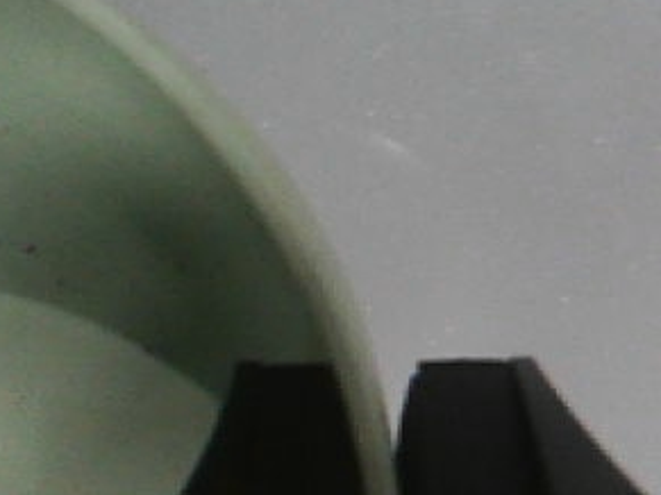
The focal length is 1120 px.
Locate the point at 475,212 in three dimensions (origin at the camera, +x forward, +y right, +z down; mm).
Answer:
(229, 30, -7)

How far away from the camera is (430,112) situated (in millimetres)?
231

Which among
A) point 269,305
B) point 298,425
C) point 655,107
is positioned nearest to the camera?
point 298,425

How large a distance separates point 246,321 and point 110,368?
0.02 metres

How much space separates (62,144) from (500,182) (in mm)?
100

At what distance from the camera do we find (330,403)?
0.11 meters

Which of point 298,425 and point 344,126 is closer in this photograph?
point 298,425

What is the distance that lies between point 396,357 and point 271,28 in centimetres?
7.4

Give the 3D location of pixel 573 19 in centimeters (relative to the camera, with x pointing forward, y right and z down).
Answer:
(22.5, 5.0, -4.7)

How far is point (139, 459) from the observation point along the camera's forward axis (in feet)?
0.55

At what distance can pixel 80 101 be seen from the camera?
0.514 ft

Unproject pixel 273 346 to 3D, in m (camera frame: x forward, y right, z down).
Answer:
(0.161, -0.008, 0.014)

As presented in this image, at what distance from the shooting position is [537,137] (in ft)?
0.74

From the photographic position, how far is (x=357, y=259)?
0.23m

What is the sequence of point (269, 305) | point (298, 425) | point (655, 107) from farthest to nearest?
point (655, 107)
point (269, 305)
point (298, 425)

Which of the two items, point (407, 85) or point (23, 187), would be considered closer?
point (23, 187)

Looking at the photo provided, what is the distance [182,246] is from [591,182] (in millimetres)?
99

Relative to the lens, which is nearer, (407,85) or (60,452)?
(60,452)

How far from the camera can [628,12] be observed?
224mm

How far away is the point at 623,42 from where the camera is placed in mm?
224

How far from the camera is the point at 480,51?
0.751ft
